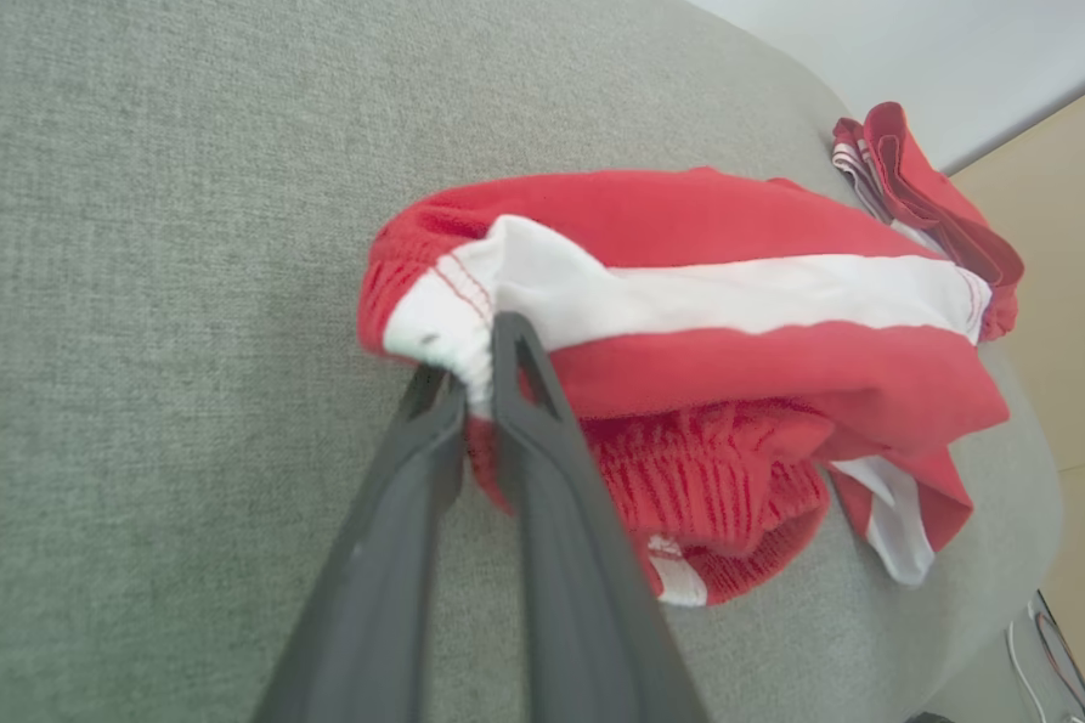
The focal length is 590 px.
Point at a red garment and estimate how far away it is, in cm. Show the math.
Position in the image: (924, 202)
Edge pixels: (858, 122), (1015, 321)
Span in pixels = √((1015 − 858)² + (321 − 122)²) = 253 px
Real span ≈ 17.2 cm
Depth = focal length × real span ÷ span in pixels = 590 × 17.2 ÷ 253 = 40.1 cm
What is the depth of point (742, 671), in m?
0.189
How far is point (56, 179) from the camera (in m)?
0.129
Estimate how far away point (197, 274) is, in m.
0.138
